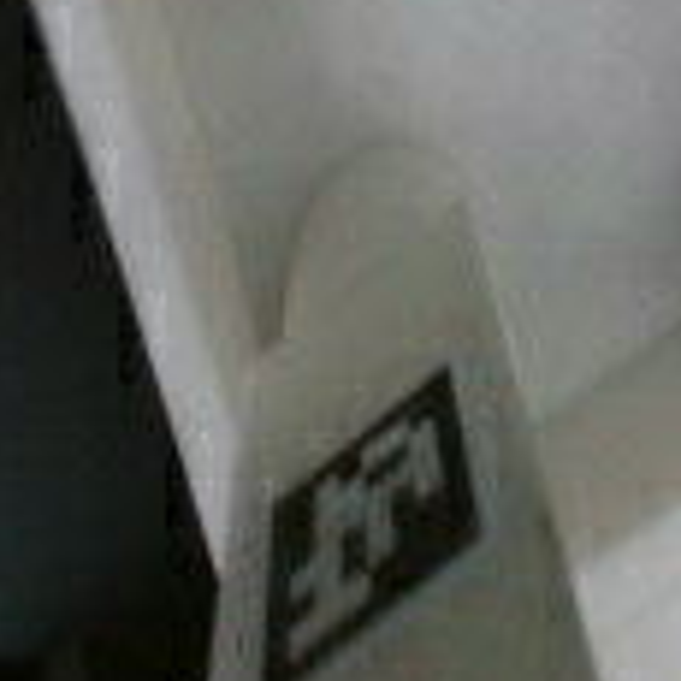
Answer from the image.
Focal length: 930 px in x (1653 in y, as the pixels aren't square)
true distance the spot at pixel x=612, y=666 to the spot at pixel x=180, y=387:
2.4 inches
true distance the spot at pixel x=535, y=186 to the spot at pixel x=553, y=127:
0.2 inches
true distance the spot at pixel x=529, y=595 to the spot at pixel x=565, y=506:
2.6 inches
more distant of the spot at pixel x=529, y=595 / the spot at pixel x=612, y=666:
the spot at pixel x=612, y=666
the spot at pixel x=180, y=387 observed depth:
4.6 inches
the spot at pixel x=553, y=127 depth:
5.4 inches
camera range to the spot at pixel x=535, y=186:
5.5 inches
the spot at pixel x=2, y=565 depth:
6.1 inches
